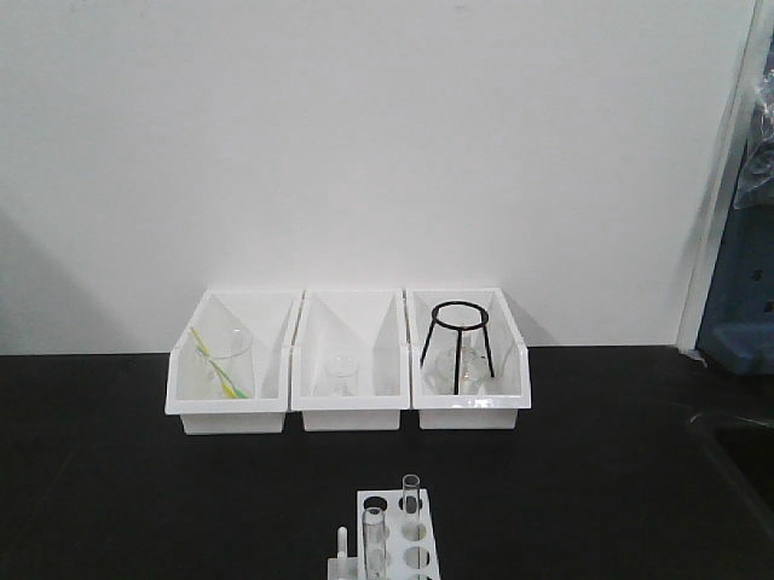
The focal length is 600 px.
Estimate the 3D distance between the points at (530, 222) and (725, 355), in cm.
36.4
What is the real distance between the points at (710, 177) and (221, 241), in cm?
74.5
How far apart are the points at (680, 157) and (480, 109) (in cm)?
31.2
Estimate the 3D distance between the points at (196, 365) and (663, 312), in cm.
75.1
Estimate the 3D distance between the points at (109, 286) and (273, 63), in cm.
44.0
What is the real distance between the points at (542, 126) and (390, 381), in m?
0.44
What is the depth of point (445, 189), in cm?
89.2
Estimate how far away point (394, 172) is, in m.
0.88
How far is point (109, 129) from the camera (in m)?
0.85
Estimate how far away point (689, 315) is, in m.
0.98
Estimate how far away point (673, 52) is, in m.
0.82
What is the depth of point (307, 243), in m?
0.92
